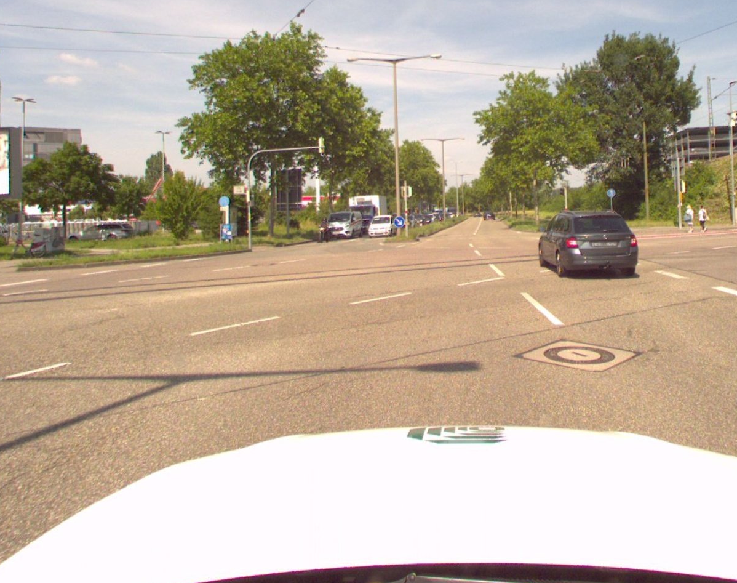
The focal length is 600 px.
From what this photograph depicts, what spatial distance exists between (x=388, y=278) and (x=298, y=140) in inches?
1085

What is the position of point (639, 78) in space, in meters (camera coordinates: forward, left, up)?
(47.03, -23.48, 17.96)

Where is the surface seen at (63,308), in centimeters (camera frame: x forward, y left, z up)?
(1127, 516, -21)

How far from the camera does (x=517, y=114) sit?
44.2m

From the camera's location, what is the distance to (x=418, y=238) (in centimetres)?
3346

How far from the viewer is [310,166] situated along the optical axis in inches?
2029

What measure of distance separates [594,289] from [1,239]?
3816 centimetres

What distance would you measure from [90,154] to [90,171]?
1.78m

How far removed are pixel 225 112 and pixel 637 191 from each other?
119 feet

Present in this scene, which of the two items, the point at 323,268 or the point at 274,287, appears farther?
the point at 323,268

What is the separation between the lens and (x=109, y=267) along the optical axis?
75.2ft

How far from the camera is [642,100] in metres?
46.5

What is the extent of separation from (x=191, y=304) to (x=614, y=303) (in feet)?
23.4

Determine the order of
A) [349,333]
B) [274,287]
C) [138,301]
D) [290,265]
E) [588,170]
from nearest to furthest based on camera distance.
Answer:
[349,333], [138,301], [274,287], [290,265], [588,170]

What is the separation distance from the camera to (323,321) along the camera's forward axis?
8.57 meters

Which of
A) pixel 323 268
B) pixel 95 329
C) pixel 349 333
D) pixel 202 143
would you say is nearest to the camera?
pixel 349 333

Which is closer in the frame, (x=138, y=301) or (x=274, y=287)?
(x=138, y=301)

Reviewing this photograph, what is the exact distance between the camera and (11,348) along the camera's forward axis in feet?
25.9

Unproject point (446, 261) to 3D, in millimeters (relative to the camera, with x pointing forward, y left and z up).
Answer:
(18151, -2462, 909)

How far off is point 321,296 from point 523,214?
189 ft

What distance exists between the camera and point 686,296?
9287 mm

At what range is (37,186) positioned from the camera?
43143mm

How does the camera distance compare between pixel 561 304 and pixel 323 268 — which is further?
pixel 323 268
